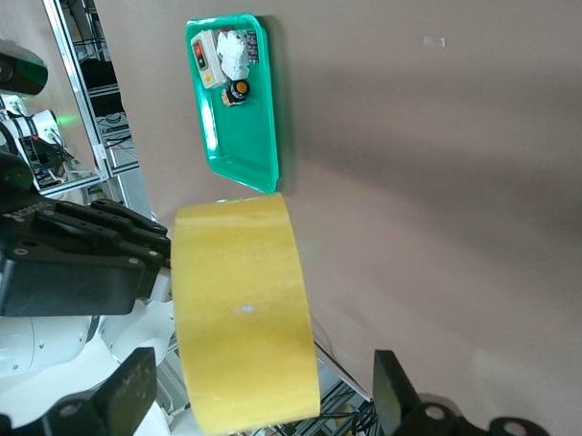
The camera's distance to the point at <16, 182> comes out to 20.8 cm.
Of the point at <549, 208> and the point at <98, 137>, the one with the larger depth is the point at <98, 137>.
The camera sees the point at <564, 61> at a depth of 36.1 cm.
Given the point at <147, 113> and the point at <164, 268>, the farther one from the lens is the point at <147, 113>.
